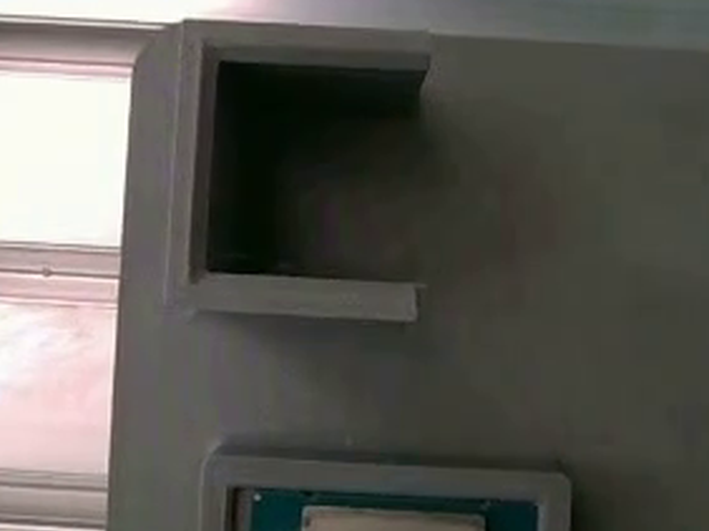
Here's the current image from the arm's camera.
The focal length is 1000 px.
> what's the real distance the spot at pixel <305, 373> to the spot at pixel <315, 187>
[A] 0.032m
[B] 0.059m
A
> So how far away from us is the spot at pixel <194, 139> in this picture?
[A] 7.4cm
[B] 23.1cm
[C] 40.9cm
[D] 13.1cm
D
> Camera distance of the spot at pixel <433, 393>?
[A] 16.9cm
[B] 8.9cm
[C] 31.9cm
A
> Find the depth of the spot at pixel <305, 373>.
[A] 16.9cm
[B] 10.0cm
A
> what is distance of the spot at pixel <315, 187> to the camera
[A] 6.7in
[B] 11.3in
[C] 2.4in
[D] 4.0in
A
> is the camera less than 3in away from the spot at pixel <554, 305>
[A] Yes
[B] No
B
